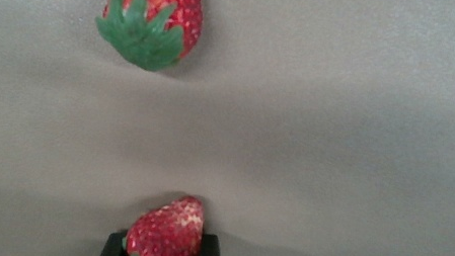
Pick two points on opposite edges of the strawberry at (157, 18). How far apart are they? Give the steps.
Actual size ≈ 3.2 cm
Edges: (97, 18), (202, 18)
Apparent size = 202 - 97 = 105 px
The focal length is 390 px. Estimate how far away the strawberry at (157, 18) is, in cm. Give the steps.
Depth = focal length · actual size / apparent size = 390 · 3.2 / 105 = 11.9 cm
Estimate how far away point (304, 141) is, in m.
0.150
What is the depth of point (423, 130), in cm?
14.7
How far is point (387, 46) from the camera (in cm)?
14.1
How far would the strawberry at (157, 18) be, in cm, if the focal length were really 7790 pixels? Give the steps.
Depth = focal length · actual size / apparent size = 7790 · 3.2 / 105 = 237.4 cm
